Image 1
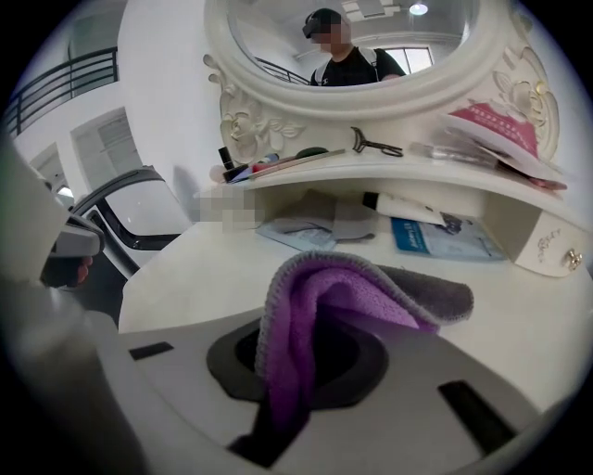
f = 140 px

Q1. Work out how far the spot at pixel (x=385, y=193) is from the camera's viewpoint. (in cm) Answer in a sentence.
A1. The distance between the lens and the spot at pixel (x=385, y=193) is 18.5 centimeters.

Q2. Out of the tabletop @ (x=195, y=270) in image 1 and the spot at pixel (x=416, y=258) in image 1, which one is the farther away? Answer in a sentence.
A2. Of the tabletop @ (x=195, y=270) in image 1 and the spot at pixel (x=416, y=258) in image 1, the one farther from the camera is the tabletop @ (x=195, y=270) in image 1.

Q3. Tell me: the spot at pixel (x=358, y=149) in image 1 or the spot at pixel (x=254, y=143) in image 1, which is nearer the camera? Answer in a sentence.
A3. Between the spot at pixel (x=358, y=149) in image 1 and the spot at pixel (x=254, y=143) in image 1, the one that comes first in depth is the spot at pixel (x=358, y=149) in image 1.

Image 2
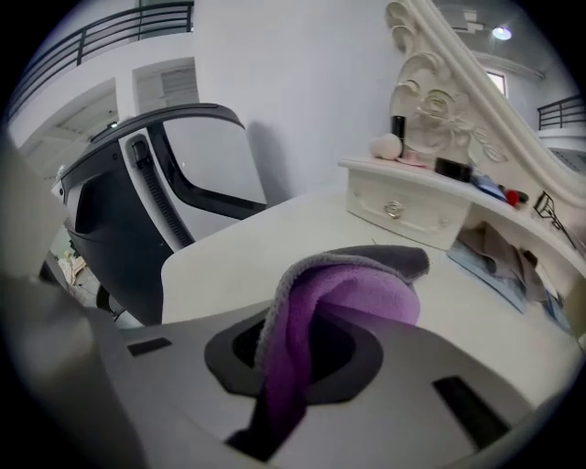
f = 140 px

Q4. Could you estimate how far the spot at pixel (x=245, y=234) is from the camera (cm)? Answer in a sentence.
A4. The z-distance from the camera to the spot at pixel (x=245, y=234) is 21.7 centimeters.

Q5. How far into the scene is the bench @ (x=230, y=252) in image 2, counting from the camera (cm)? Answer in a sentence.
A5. From the lens, the bench @ (x=230, y=252) in image 2 is about 18.5 centimeters away.

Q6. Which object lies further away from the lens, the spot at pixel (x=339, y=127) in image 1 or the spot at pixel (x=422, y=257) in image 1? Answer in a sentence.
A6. Of the spot at pixel (x=339, y=127) in image 1 and the spot at pixel (x=422, y=257) in image 1, the one sitting further away is the spot at pixel (x=339, y=127) in image 1.

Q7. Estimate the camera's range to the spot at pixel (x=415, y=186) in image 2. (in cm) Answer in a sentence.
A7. The spot at pixel (x=415, y=186) in image 2 is at a depth of 12.9 centimeters.

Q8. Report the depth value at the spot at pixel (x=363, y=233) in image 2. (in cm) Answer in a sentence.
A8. The image puts the spot at pixel (x=363, y=233) in image 2 at a depth of 18.8 centimeters.

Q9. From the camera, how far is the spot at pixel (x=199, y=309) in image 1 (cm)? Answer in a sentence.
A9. Seen from the camera, the spot at pixel (x=199, y=309) in image 1 lies at a depth of 13.7 centimeters.

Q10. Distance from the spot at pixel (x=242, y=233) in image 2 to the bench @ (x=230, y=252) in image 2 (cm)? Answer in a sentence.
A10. From the bench @ (x=230, y=252) in image 2 to the spot at pixel (x=242, y=233) in image 2 it is 4.6 centimeters.

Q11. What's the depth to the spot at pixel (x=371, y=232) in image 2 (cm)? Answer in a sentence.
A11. The spot at pixel (x=371, y=232) in image 2 appears at a camera distance of 18.8 centimeters.

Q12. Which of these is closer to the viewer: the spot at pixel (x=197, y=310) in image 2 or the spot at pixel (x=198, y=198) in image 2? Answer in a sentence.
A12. The nearer to the camera, of the spot at pixel (x=197, y=310) in image 2 and the spot at pixel (x=198, y=198) in image 2, is the spot at pixel (x=197, y=310) in image 2.

